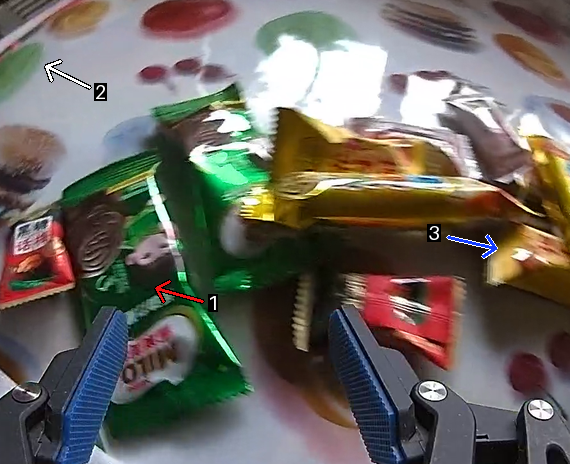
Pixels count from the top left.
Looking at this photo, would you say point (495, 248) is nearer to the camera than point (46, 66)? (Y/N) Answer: Y
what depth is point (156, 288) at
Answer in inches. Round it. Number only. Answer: 6
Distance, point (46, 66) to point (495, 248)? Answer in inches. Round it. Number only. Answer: 13
